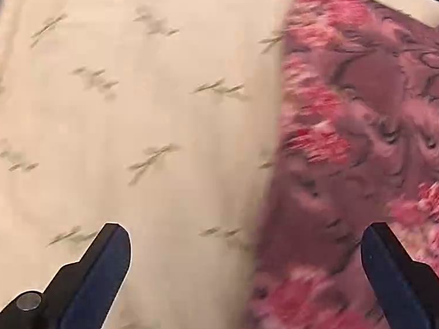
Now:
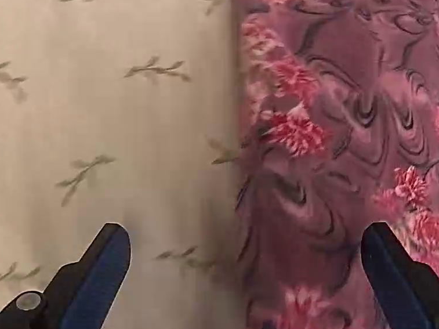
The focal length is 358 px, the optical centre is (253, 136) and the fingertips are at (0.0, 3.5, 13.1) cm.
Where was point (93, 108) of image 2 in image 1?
[165, 112]
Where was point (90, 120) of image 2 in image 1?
[162, 121]
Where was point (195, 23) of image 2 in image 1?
[253, 59]
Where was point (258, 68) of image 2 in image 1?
[292, 93]
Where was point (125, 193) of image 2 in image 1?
[184, 181]
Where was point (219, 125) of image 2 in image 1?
[268, 138]
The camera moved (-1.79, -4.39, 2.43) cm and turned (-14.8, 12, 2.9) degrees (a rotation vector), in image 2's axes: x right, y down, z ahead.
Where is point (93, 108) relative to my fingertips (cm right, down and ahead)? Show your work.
Match in image 1: (165, 112)
Lens distortion: noticeable, but triangulation still works here
Corrected for the turn = (165, 112) rotated by (14.8, -12, -2.9) degrees = (68, 16)
Parallax in y = 16 - 108 = -92 px
Pixels from centre = 16 - 136 = -120 px
Depth = (focal length * move down - pixels from centre * move ahead) / parallax = (358 * (-4.39) - (-120) * 2.43) / (-92) = (-1571.62 - (-291.6)) / (-92) = -1280.02 / (-92) = 13.9 cm
Right of the camera ~ -6.7 cm
Down from the camera ~ -1.2 cm
Offset = (right, down, depth) - fingertips = (-6.7, -1.2, 13.9) - (0.0, 3.5, 13.1) = (-6.7, -4.7, 0.8) cm
If I closed now, would that point be between the fingertips? no
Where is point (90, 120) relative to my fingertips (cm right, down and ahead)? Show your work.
Match in image 1: (162, 121)
Lens distortion: noticeable, but triangulation still works here
Corrected for the turn = (162, 121) rotated by (14.8, -12, -2.9) degrees = (66, 27)
Parallax in y = 27 - 120 = -93 px
Pixels from centre = 27 - 136 = -109 px
Depth = (focal length * move down - pixels from centre * move ahead) / parallax = (358 * (-4.39) - (-109) * 2.43) / (-93) = (-1571.62 - (-264.87)) / (-93) = -1306.75 / (-93) = 14.1 cm
Right of the camera ~ -6.9 cm
Down from the camera ~ -0.7 cm
Offset = (right, down, depth) - fingertips = (-6.9, -0.7, 14.1) - (0.0, 3.5, 13.1) = (-6.9, -4.2, 1.0) cm
If I closed now, would that point be between the fingertips? no
